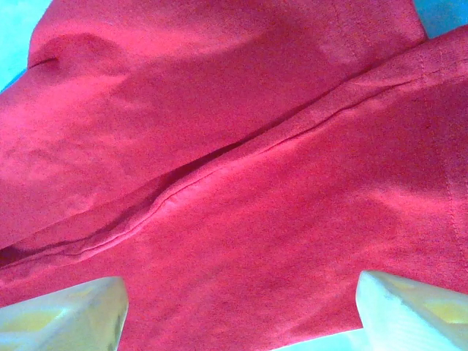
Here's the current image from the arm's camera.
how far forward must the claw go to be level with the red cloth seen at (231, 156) roughly 7.4 cm
